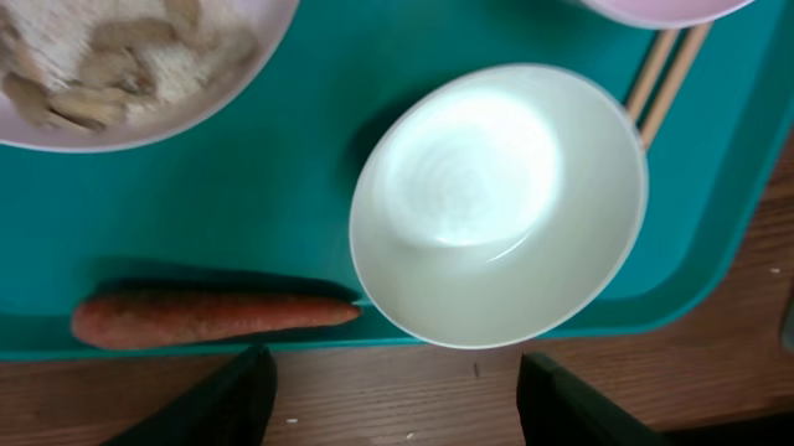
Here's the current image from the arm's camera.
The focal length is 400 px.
Operator: Need depth of the large white bowl @ x=498, y=214 from the camera. Reply in plain English.
Robot: It's roughly 20.4 centimetres from the lens.
Operator: Edge to edge, how wide is the carrot @ x=144, y=317? Reply in plain English.
Robot: Probably around 2.2 centimetres.
Operator: how far the carrot @ x=144, y=317 from the large white bowl @ x=498, y=214
Reply in plain English.
Robot: Best guess: 17.2 centimetres.
Operator: camera to the carrot @ x=144, y=317 distance pls
Reply in plain English.
Robot: That's 17.8 centimetres.
